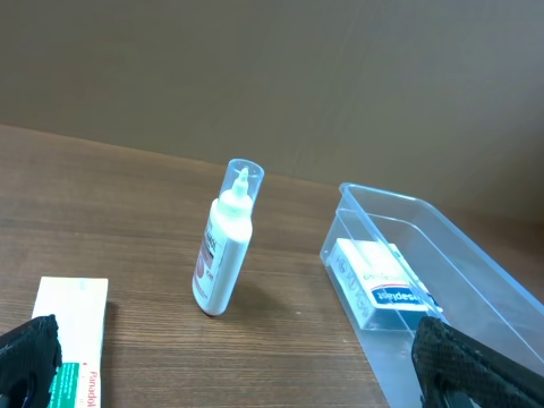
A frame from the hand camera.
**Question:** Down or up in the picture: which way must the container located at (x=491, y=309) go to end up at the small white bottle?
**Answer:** Up

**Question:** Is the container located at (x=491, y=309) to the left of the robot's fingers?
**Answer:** No

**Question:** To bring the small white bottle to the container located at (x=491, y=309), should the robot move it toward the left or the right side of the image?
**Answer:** Right

